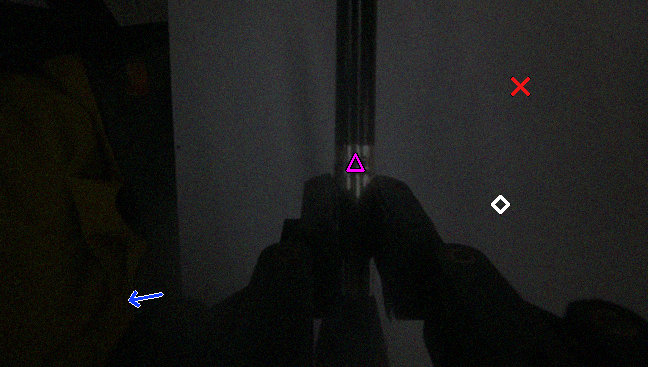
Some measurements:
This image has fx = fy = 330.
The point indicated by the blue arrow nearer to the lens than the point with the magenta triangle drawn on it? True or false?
False

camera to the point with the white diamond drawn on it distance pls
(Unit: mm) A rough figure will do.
Roughly 174 millimetres

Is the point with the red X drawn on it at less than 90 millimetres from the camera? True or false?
False

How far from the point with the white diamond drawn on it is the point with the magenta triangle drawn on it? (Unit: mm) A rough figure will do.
Roughly 125 millimetres

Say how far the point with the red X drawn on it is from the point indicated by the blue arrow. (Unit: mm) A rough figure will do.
Roughly 306 millimetres

